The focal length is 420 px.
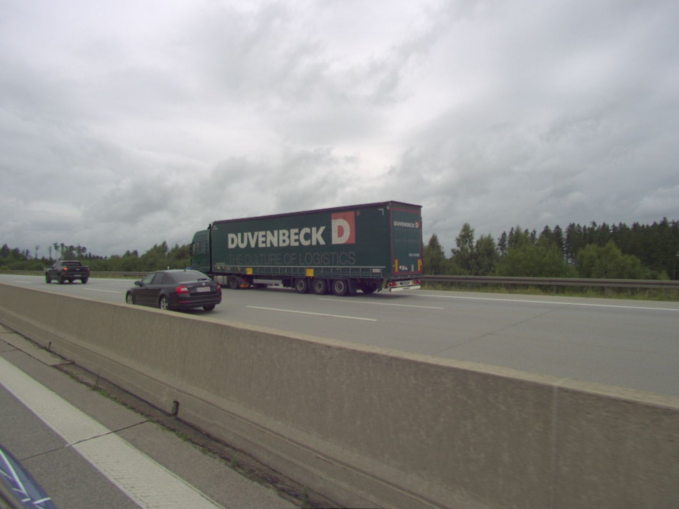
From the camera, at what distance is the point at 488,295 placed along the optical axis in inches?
760

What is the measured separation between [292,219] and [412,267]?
7.42 m

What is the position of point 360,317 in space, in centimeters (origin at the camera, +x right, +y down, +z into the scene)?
(63, 184, 1262)

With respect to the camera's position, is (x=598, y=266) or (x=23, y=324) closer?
(x=23, y=324)

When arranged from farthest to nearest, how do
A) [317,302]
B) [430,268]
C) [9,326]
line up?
[317,302], [430,268], [9,326]

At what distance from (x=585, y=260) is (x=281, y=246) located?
46137mm

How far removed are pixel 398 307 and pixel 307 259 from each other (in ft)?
23.2

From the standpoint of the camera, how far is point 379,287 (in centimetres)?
1798

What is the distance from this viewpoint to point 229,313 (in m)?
11.8

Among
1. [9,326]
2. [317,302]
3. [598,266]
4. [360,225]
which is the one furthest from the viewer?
[598,266]

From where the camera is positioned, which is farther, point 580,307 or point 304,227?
point 304,227

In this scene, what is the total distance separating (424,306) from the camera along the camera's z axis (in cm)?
1524

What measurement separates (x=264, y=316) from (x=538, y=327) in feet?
25.7

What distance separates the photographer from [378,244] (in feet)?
59.1

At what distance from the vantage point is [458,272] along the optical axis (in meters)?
18.1

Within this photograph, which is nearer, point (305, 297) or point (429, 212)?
point (429, 212)

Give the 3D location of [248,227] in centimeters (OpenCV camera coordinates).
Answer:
(-516, -149, 2393)

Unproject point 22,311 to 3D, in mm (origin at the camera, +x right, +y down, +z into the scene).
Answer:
(-7014, 1237, 9425)

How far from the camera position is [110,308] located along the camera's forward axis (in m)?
16.8

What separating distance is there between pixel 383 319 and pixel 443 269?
557 cm

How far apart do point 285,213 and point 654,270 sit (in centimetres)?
4511

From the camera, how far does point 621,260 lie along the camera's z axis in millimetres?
46671

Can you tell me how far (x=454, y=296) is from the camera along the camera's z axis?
19.1 metres
